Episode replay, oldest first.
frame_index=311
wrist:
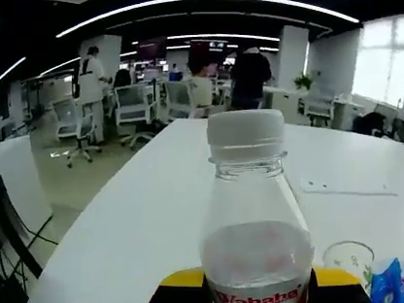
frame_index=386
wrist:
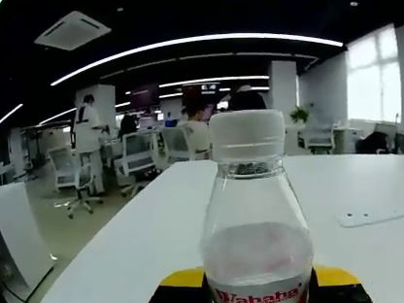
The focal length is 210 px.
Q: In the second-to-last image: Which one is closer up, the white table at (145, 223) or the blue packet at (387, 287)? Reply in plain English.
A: The blue packet is nearer the lens.
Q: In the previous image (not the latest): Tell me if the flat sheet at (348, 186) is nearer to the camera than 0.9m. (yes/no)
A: yes
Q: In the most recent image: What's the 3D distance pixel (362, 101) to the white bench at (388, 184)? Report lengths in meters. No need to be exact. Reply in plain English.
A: 3.86m or so.
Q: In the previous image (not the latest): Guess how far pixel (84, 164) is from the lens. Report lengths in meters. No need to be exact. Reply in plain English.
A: Approximately 2.49m.
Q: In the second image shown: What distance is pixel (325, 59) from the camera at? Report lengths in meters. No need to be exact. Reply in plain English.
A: Close to 4.42m.
